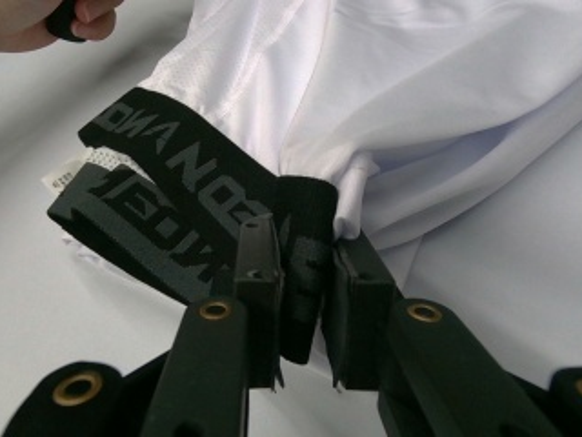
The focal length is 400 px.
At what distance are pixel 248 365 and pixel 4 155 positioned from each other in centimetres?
27.4

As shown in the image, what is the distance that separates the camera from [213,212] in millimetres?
130

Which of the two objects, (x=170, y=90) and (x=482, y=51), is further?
(x=170, y=90)

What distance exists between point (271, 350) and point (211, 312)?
0.56 inches

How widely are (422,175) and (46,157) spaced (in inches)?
8.81

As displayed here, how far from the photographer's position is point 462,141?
12.6cm

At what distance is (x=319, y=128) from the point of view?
0.120 meters

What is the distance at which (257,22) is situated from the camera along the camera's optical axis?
7.99 inches

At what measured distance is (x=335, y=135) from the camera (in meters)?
0.104

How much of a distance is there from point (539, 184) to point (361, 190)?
73 mm

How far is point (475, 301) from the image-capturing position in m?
0.121

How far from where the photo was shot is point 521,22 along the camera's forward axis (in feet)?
0.506

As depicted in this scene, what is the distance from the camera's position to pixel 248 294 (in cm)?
7.4

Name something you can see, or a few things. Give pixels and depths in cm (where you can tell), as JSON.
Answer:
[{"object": "small white label", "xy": [60, 179]}, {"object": "black waistband", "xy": [182, 182], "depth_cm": 13.7}]

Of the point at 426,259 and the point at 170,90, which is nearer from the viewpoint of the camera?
the point at 426,259

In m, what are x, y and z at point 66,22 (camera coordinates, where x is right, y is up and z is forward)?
(-0.139, 0.121, 0.232)

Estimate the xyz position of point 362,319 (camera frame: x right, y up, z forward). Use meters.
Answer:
(0.013, -0.019, 0.074)

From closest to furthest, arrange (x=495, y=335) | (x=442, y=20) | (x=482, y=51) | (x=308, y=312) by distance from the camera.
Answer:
1. (x=308, y=312)
2. (x=495, y=335)
3. (x=482, y=51)
4. (x=442, y=20)
